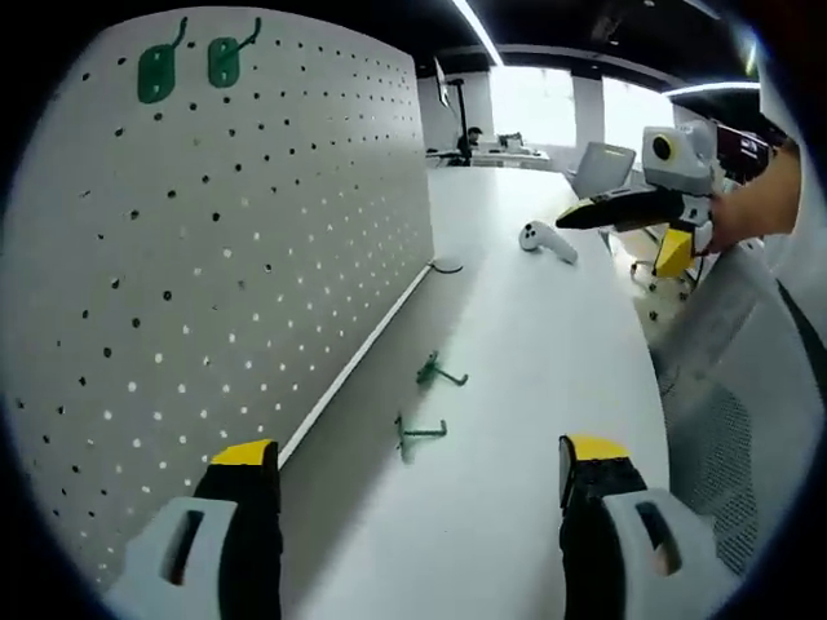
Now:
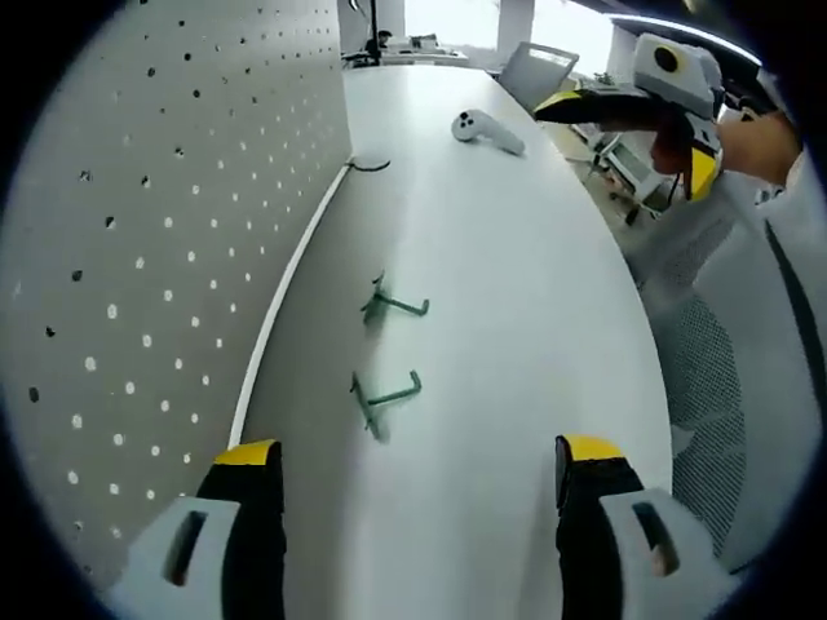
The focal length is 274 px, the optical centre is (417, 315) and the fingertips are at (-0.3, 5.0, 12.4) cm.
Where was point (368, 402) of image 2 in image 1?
[404, 432]
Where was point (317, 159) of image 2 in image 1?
[397, 252]
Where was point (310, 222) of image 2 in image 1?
[386, 314]
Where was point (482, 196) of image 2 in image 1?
[532, 301]
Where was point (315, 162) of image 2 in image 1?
[395, 254]
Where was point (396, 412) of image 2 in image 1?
[423, 446]
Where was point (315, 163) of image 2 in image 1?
[395, 255]
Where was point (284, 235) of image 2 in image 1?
[360, 321]
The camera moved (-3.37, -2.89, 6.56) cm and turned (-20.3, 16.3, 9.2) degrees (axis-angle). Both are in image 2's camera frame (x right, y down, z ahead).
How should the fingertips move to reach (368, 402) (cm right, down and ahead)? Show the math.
Match in image 1: (404, 432)
Lens distortion: too large to triangulate
Estimated depth ≈ 16.5 cm
Right of the camera ≈ -3.1 cm
Down from the camera ≈ 5.5 cm
From the fingertips = (right, down, depth) - fingertips = (-3.1, 5.5, 16.5) - (-0.3, 5.0, 12.4) = (-2.8, 0.5, 4.1) cm
Is that point where the fingertips would close? no
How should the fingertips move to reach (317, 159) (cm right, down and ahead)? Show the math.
Match in image 1: (397, 252)
Lens distortion: too large to triangulate
Estimated depth ≈ 24.0 cm
Right of the camera ≈ -10.5 cm
Down from the camera ≈ -16.4 cm
From the fingertips = (right, down, depth) - fingertips = (-10.5, -16.4, 24.0) - (-0.3, 5.0, 12.4) = (-10.2, -21.4, 11.6) cm
Is that point where the fingertips would close? no
